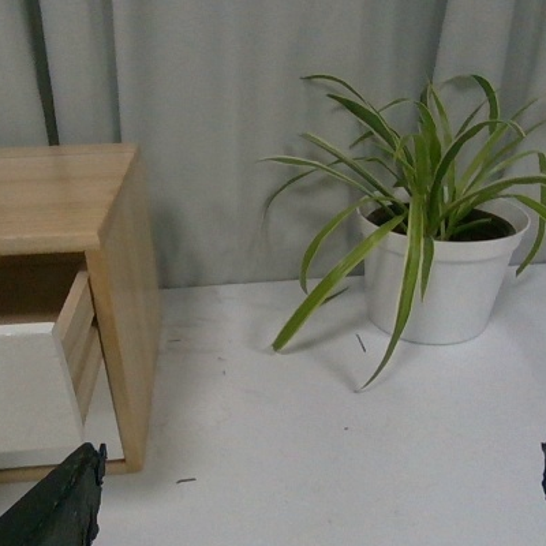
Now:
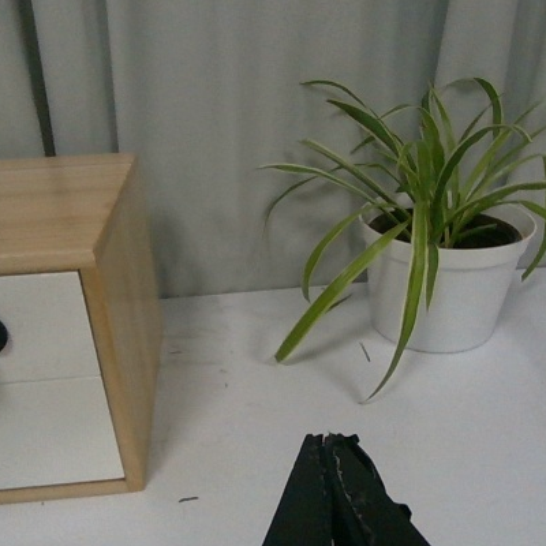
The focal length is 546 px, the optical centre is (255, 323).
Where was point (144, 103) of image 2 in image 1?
[146, 94]
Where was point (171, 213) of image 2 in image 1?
[171, 204]
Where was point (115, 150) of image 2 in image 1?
[118, 141]
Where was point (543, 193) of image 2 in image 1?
[538, 187]
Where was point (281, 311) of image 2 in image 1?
[279, 302]
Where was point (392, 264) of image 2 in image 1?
[388, 255]
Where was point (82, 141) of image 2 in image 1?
[85, 131]
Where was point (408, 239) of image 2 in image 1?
[404, 231]
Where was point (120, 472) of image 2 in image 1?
[120, 454]
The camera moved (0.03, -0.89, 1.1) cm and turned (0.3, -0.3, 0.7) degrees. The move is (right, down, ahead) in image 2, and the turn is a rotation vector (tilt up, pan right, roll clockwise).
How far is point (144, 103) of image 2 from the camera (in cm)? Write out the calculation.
In image 1: (146, 94)
Lens distortion: small
With the camera's turn undone = (146, 94) rotated by (-0.3, 0.3, -0.7) degrees = (146, 99)
Shift in y = 99 − 103 = -4 px, too small to triangulate
Depth by eye ≈ 58.6 cm
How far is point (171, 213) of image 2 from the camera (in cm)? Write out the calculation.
In image 1: (171, 204)
Lens distortion: small
With the camera's turn undone = (171, 204) rotated by (-0.3, 0.3, -0.7) degrees = (173, 208)
Shift in y = 208 − 213 = -5 px, too small to triangulate
Depth by eye ≈ 66.5 cm
